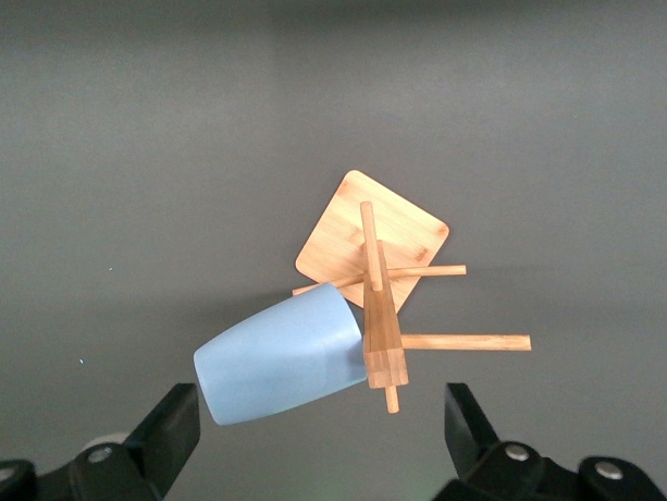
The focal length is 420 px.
distance from camera to the spot at 386,432	649 millimeters
the spot at 31,324 distance to camera	646 millimeters
the spot at 372,444 distance from lens	654 millimeters
depth reading for the spot at 571,354	605 millimeters
the spot at 394,344 observed depth	263 millimeters
